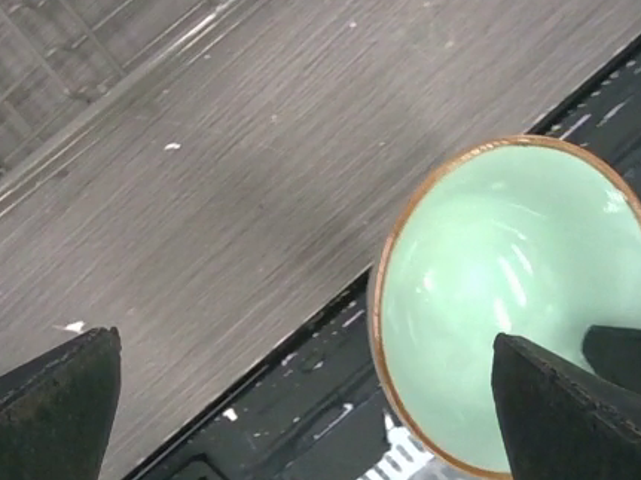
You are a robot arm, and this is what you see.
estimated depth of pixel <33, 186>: 41.1 centimetres.
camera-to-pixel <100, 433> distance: 13.2 centimetres.
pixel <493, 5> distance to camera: 42.5 centimetres.
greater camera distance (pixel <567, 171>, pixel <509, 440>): Pixel <567, 171>.
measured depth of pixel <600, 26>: 43.3 centimetres.
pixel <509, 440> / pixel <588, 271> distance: 13.8 centimetres.
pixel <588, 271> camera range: 25.2 centimetres.
